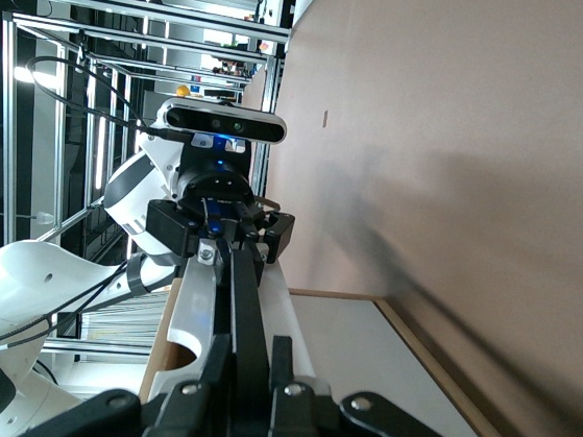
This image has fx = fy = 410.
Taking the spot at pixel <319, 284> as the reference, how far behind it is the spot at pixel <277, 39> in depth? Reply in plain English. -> The gap is 63.9 cm.
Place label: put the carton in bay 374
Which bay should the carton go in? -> bay 374
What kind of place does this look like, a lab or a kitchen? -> lab
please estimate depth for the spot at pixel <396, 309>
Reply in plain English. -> I'd say 38.2 cm.
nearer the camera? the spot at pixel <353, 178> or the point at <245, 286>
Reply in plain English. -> the point at <245, 286>
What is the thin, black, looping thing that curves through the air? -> cable
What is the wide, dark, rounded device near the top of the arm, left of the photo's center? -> a camera
